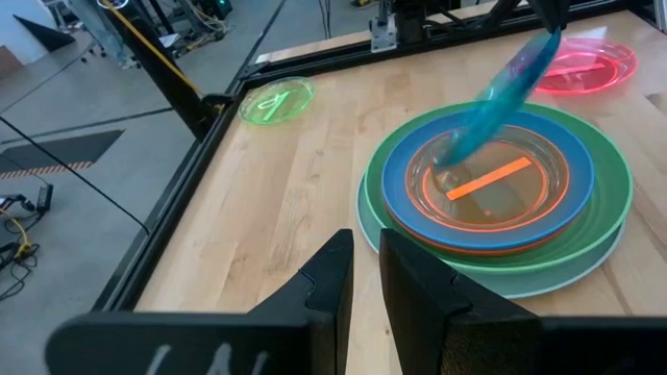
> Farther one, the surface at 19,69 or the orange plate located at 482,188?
The surface at 19,69.
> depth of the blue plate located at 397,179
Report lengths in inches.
14.9 inches.
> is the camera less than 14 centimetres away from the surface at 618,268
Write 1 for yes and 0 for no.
0
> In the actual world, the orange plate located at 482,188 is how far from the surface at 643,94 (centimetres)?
26.9 centimetres.
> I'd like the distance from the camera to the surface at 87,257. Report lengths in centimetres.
192.9 centimetres.
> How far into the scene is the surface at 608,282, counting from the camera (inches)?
10.9 inches.
